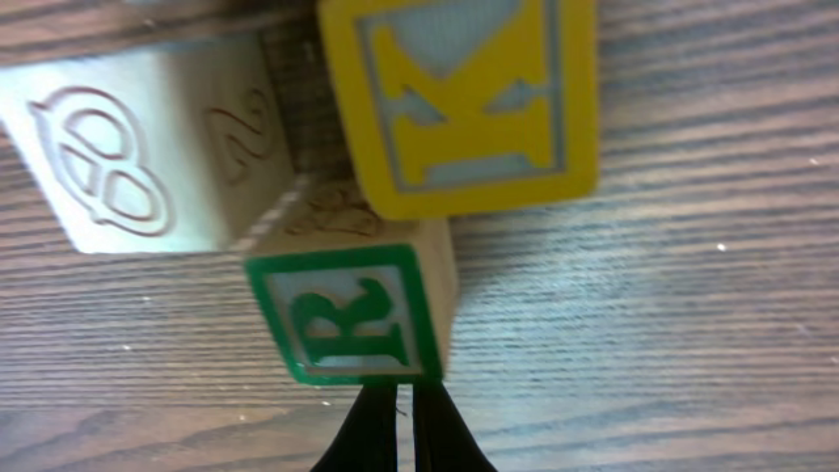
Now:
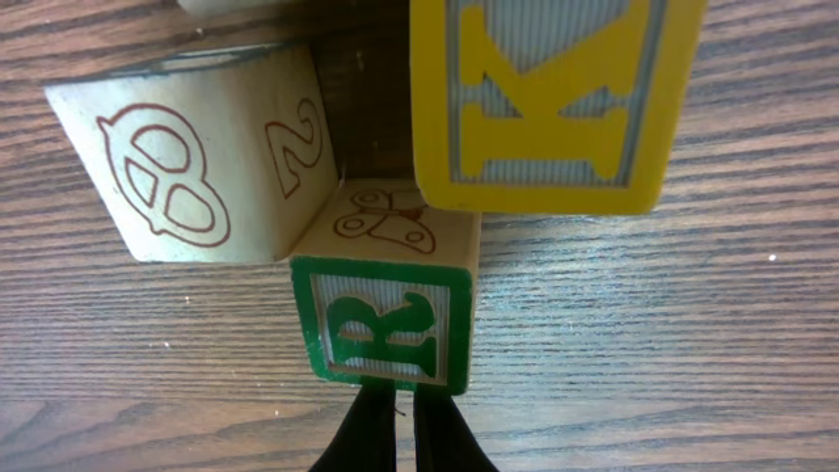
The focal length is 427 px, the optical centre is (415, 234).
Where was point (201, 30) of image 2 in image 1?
[150, 22]
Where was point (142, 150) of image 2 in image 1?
[77, 135]
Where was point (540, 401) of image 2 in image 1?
[506, 400]
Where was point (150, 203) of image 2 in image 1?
[89, 192]
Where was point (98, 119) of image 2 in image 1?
[30, 104]
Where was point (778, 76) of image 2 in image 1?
[712, 67]
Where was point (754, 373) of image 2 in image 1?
[712, 365]
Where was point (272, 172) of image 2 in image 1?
[212, 158]
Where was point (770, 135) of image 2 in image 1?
[710, 125]
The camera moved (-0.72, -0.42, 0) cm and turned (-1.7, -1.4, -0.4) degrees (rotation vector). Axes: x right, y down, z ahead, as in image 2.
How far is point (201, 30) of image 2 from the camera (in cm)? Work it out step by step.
In image 1: (150, 22)
Lens distortion: small
Corrected for the turn = (150, 22) rotated by (1.7, 1.4, 0.4) degrees = (162, 7)
Parallax in x = 162 - 201 = -39 px
Pixels from centre = 162 - 415 = -253 px
Depth = (focal length * move right - pixels from centre * move ahead) / parallax = (427 * (-0.72) - (-253) * 0) / (-39) = (-307.44 - 0) / (-39) = -307.44 / (-39) = 7.9 cm
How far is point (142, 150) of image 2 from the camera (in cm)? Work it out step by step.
In image 1: (77, 135)
Lens distortion: small
Corrected for the turn = (77, 135) rotated by (1.7, 1.4, 0.4) degrees = (92, 121)
Parallax in x = 92 - 142 = -50 px
Pixels from centre = 92 - 415 = -323 px
Depth = (focal length * move right - pixels from centre * move ahead) / parallax = (427 * (-0.72) - (-323) * 0) / (-50) = (-307.44 - 0) / (-50) = -307.44 / (-50) = 6.1 cm
